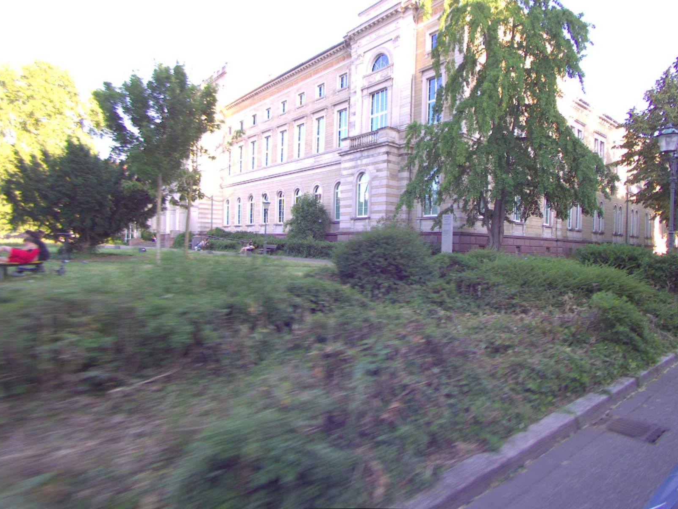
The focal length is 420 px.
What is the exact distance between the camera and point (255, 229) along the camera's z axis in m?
48.9

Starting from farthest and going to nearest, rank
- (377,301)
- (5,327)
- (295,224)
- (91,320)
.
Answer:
(295,224) > (377,301) > (91,320) > (5,327)

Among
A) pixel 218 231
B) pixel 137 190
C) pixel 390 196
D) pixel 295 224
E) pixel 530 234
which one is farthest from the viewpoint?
pixel 218 231

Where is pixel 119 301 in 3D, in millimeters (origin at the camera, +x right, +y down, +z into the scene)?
(-1949, 403, 3841)

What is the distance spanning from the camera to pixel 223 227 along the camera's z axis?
5562 cm

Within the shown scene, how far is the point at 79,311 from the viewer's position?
389 centimetres

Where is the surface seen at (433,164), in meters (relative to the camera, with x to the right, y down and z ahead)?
(4.85, -4.43, 21.34)

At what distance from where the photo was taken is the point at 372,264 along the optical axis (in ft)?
26.5

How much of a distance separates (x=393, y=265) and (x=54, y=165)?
1941 cm

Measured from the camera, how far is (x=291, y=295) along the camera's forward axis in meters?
6.18

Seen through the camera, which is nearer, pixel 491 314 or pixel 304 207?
pixel 491 314

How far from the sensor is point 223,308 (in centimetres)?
444

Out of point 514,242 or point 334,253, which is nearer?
point 334,253

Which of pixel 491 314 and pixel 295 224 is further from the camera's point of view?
pixel 295 224

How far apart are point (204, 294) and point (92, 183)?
19.7 m

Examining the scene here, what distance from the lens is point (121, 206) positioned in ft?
77.0

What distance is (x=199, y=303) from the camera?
388 centimetres

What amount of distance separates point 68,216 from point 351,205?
18439mm

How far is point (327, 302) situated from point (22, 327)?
372 centimetres

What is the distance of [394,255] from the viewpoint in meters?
8.04

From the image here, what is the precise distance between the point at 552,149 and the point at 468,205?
6297mm

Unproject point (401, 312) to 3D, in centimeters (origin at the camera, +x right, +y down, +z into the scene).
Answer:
(99, 88, 659)

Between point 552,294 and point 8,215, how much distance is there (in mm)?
26043
